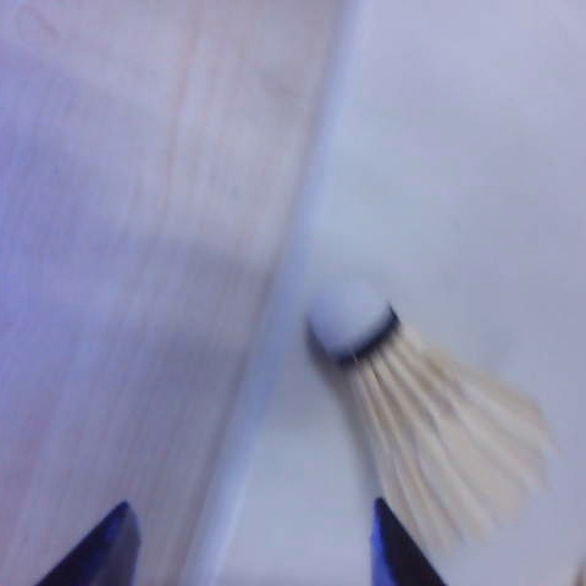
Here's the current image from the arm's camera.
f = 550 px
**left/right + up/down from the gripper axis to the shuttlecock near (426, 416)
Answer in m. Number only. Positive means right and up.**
0.044, -0.045

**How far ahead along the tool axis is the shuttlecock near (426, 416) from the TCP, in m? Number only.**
0.069

